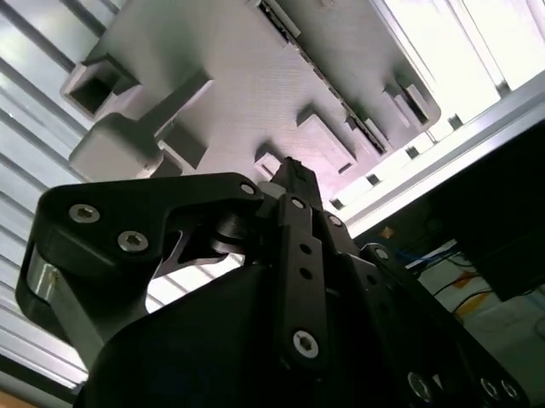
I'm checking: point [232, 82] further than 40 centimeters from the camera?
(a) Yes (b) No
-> b
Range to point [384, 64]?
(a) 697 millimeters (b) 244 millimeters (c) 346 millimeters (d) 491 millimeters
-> b
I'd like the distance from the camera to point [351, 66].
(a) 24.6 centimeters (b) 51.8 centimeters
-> a
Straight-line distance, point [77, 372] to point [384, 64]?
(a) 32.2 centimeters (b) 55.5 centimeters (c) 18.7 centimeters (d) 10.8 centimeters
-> b
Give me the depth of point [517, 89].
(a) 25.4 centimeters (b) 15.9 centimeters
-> a
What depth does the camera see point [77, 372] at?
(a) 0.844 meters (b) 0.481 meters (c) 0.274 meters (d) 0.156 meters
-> b
